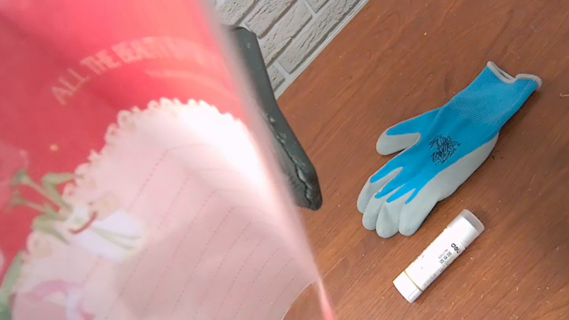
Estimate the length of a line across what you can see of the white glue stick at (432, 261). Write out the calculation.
Actual size ≈ 9.8 cm
Opposite edges: (401, 294), (476, 217)
Apparent size = √((476 − 401)² + (294 − 217)²) = 107 px
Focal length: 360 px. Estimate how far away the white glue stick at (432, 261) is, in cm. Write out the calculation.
Depth = focal length × actual size ÷ apparent size = 360 × 9.8 ÷ 107 = 33.0 cm
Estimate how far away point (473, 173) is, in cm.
37.8
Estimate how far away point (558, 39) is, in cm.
39.9
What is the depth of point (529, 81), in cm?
37.5
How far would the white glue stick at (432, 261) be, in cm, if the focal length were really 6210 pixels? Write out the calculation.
Depth = focal length × actual size ÷ apparent size = 6210 × 9.8 ÷ 107 = 568.8 cm
